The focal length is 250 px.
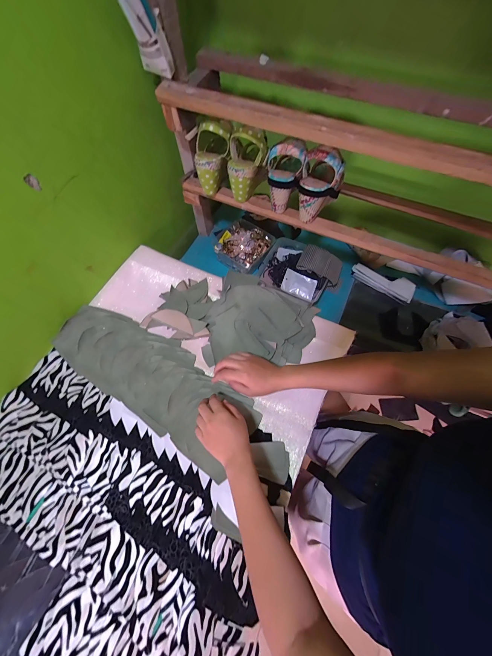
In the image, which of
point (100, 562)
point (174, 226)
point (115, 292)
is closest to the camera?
point (100, 562)

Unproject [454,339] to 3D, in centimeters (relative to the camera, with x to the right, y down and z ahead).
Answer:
(58.5, 3.1, 70.5)

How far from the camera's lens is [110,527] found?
0.441 meters

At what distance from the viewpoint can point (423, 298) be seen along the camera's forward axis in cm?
80.7

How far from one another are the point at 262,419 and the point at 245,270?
1.496 ft

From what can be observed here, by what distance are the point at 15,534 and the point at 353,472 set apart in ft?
1.913

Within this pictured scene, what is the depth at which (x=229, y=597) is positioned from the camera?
0.396 metres

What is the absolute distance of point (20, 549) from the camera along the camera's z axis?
42.5 cm

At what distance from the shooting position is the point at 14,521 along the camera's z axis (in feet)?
1.443

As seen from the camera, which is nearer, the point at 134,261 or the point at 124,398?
the point at 124,398

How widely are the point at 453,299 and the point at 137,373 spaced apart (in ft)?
3.035

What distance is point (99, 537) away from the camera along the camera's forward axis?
43.3cm

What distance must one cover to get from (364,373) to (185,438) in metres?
0.356

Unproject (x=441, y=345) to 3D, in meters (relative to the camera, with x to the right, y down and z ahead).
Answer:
(0.557, 0.050, 0.719)

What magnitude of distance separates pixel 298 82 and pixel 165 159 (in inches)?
14.54

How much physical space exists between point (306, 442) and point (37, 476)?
0.517 m

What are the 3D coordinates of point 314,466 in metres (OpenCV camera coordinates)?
(0.147, 0.298, 0.542)

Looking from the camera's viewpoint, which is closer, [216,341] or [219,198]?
[216,341]

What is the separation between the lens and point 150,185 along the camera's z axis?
71.4cm

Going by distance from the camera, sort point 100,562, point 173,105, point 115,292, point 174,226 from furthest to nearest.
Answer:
point 174,226 > point 115,292 > point 173,105 > point 100,562

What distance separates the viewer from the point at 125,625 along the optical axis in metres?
0.386

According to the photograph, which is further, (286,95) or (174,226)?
(174,226)

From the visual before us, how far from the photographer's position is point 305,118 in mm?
439
